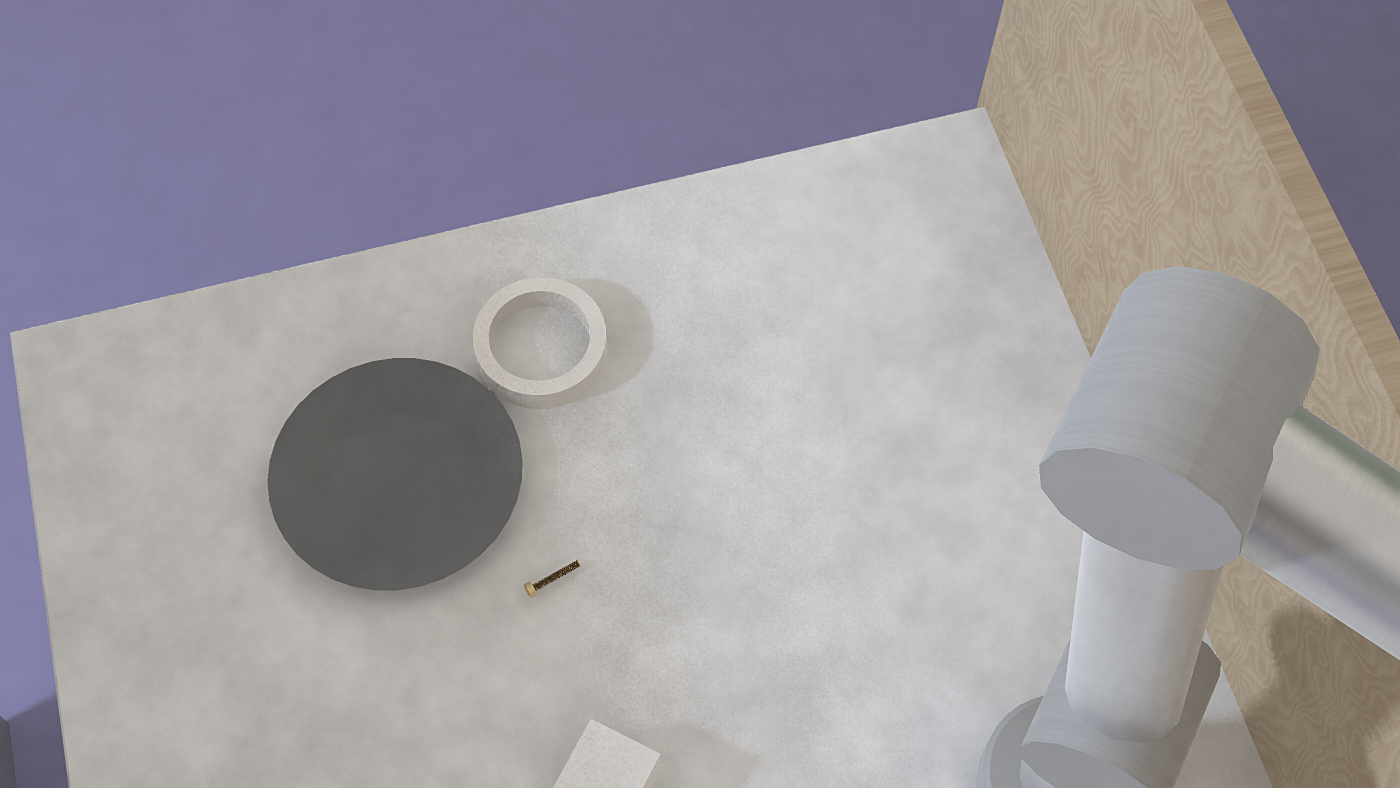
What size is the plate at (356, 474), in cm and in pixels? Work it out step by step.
Actual size ≈ 18.3 cm
Opposite edges: (268, 474), (521, 474)
Apparent size = 521 − 268 = 253 px
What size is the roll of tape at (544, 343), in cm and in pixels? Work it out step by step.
Actual size ≈ 9.9 cm
Opposite edges: (473, 343), (606, 343)
Apparent size = 606 − 473 = 133 px
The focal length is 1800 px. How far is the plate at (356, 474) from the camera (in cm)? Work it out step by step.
Depth = focal length × actual size / apparent size = 1800 × 18.3 / 253 = 130.2 cm
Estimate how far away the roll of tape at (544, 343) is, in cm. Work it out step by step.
Depth = focal length × actual size / apparent size = 1800 × 9.9 / 133 = 134.0 cm
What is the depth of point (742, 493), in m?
1.318
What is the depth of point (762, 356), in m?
1.368
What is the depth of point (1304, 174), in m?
1.006
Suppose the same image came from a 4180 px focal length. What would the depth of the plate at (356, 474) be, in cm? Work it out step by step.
Depth = focal length × actual size / apparent size = 4180 × 18.3 / 253 = 302.3 cm
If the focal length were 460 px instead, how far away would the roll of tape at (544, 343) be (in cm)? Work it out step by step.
Depth = focal length × actual size / apparent size = 460 × 9.9 / 133 = 34.2 cm
